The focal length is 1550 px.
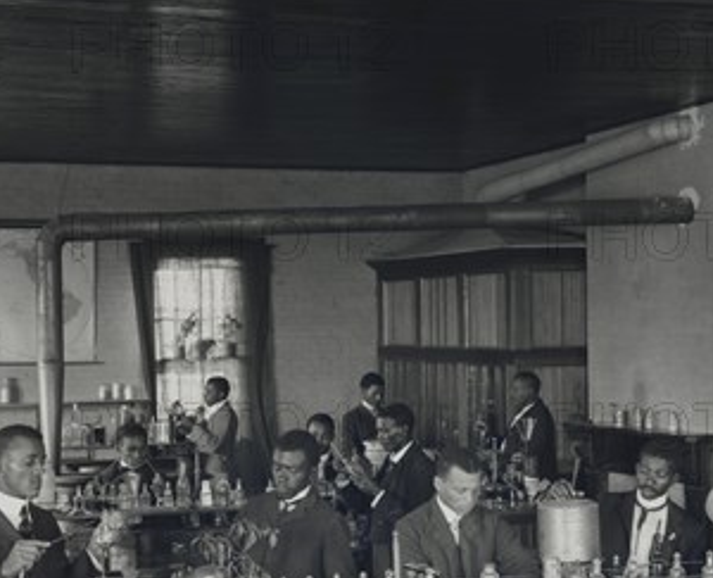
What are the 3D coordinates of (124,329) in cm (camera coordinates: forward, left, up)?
(1466, 219, -38)

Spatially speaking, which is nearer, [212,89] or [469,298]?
[212,89]

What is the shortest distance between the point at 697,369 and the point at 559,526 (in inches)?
196

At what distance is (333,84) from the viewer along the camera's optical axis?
9928 mm

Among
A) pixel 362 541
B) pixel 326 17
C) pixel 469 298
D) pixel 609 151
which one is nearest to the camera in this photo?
pixel 326 17

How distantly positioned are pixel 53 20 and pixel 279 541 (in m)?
2.75

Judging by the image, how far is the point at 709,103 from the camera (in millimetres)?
10461

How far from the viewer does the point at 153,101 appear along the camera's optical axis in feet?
34.3

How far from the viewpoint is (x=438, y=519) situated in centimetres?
640

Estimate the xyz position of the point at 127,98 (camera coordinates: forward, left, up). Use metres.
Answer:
(10.30, 1.51, 1.25)

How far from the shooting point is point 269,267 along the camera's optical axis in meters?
15.2

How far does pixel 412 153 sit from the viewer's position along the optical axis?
46.4 feet

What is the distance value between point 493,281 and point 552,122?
1.78 metres

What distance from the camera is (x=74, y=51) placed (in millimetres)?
8431

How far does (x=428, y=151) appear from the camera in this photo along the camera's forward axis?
1394cm

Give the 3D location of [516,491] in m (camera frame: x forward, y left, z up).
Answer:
(10.83, -1.12, -1.41)

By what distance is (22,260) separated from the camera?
46.3 ft

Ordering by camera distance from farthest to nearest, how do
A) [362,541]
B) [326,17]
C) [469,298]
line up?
1. [469,298]
2. [362,541]
3. [326,17]

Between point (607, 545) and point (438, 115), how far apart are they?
12.7 feet

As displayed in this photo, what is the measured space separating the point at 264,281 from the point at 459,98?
4981 millimetres

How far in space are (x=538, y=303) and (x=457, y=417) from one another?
153 cm

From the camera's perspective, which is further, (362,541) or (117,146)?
(117,146)

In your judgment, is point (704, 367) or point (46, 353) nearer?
point (704, 367)
